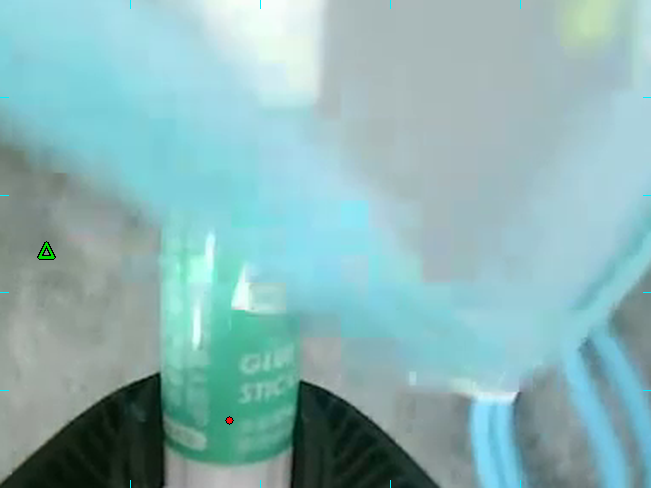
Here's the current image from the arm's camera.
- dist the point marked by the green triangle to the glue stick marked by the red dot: 9 centimetres.
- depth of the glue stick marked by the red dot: 11 centimetres.
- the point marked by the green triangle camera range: 18 centimetres.
